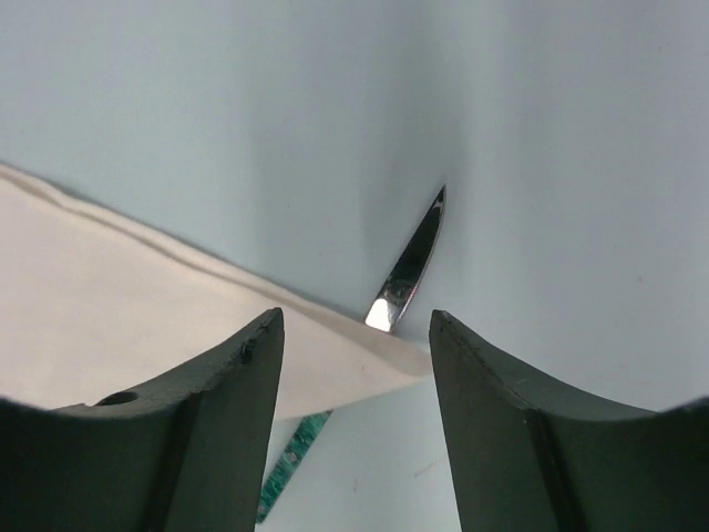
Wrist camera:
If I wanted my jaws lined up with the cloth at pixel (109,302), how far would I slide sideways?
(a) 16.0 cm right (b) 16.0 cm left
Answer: (b)
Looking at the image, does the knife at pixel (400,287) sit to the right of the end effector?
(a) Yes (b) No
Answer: (a)
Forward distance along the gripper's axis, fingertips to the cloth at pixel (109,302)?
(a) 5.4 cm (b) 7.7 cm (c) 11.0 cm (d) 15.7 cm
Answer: (b)
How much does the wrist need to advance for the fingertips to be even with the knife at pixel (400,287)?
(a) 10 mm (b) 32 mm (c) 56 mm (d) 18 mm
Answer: (c)
